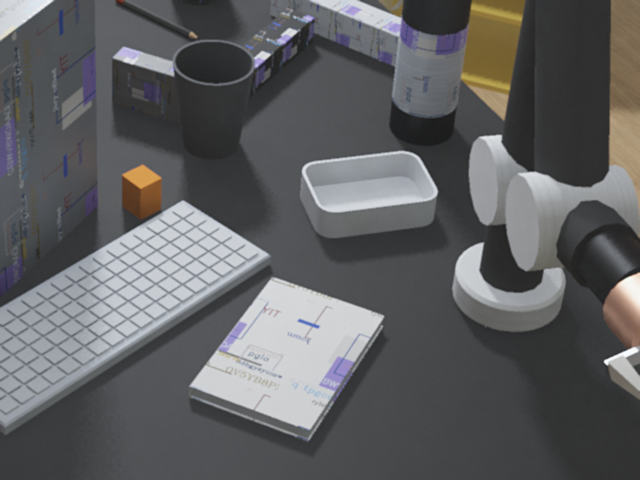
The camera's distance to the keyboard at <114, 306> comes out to 5.6 feet.
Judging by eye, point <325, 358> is 5.5 feet from the camera.
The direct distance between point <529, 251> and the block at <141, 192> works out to 1.6 feet.
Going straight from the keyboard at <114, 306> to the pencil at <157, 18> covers 1.8 feet.
